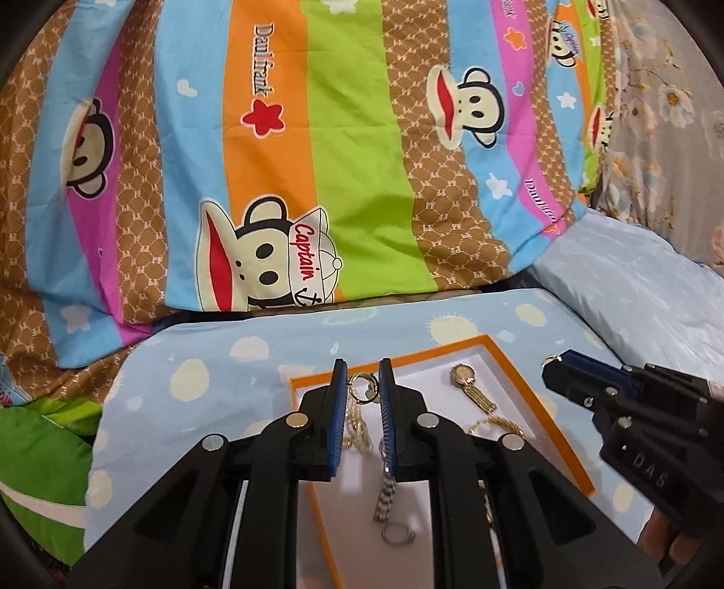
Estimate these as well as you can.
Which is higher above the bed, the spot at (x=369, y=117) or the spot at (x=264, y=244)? the spot at (x=369, y=117)
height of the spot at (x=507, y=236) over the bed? 0.059 m
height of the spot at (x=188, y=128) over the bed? 0.235 m
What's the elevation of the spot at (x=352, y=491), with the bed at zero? 0.000 m
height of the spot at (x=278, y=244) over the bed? 0.056 m
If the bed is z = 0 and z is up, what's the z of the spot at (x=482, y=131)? 0.225 m
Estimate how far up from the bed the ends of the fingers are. 0.120 m
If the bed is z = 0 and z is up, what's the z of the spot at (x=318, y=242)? 0.047 m
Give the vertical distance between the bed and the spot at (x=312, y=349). 0.000 m
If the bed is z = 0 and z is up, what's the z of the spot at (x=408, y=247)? 0.030 m
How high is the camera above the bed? 0.226 m
